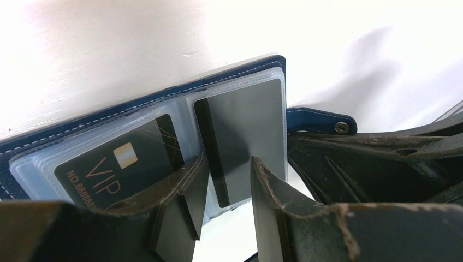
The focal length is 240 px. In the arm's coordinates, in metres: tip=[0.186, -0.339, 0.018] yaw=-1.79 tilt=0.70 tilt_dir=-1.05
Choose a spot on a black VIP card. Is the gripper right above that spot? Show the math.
Black VIP card: at (117, 164)
Where the gripper would land: (225, 158)
Gap right in the image ≈ -0.061 m
Gap up in the image ≈ 0.016 m (measured parallel to the ground, though from here the point appears below the landing spot)
Image right, in the arm's axes = (cos(yaw), sin(yaw)) = (cos(-1.79), sin(-1.79)) = (-0.217, -0.976)
Image up, in the arm's axes = (-sin(yaw), cos(yaw)) = (0.976, -0.217)
Move = gap right × image right + gap up × image up = -0.061 × (-0.217, -0.976) + 0.016 × (0.976, -0.217) = (0.029, 0.056) m
New position = tip + move = (0.186, -0.339) + (0.029, 0.056) = (0.215, -0.283) m
Length of the move = √(0.029² + 0.056²) = 0.063 m
Lined up (within 0.02 m)? 0.063 ≥ 0.02, so no
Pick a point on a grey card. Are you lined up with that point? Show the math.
Grey card: at (248, 128)
Where the gripper would land: (225, 158)
Gap right in the image ≈ 0.016 m
Gap up in the image ≈ 0.017 m
Image right, in the arm's axes = (cos(yaw), sin(yaw)) = (cos(-1.79), sin(-1.79)) = (-0.217, -0.976)
Image up, in the arm's axes = (-sin(yaw), cos(yaw)) = (0.976, -0.217)
Move = gap right × image right + gap up × image up = 0.016 × (-0.217, -0.976) + 0.017 × (0.976, -0.217) = (0.013, -0.019) m
New position = tip + move = (0.186, -0.339) + (0.013, -0.019) = (0.199, -0.358) m
Length of the move = √(0.013² + (-0.019)²) = 0.023 m
Lined up (within 0.02 m)? 0.023 ≥ 0.02, so no
